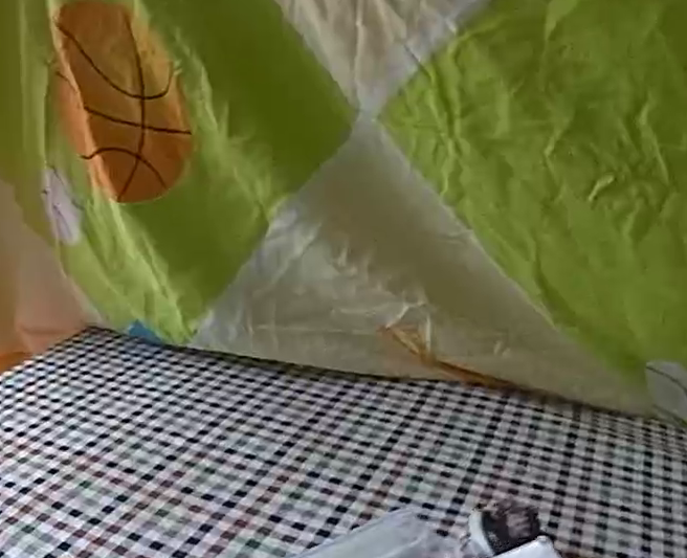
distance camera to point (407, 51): 40.7 centimetres.
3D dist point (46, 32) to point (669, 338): 53.6 centimetres.
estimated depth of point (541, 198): 40.8 centimetres.
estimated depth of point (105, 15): 44.9 centimetres.
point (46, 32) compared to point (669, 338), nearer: Point (669, 338).
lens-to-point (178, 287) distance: 48.2 centimetres.
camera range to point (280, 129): 45.3 centimetres.
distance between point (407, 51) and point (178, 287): 23.9 centimetres.
